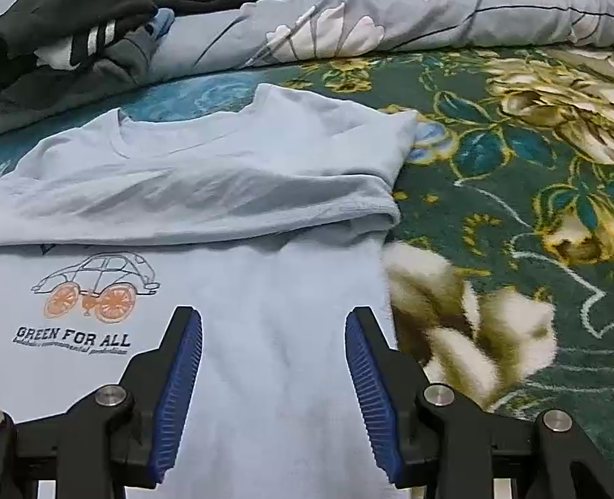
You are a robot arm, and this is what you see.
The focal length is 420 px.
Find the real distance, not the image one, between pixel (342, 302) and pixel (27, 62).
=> 45.0 cm.
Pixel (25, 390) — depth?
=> 18.0 cm.
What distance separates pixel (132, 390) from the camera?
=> 8.0 cm.
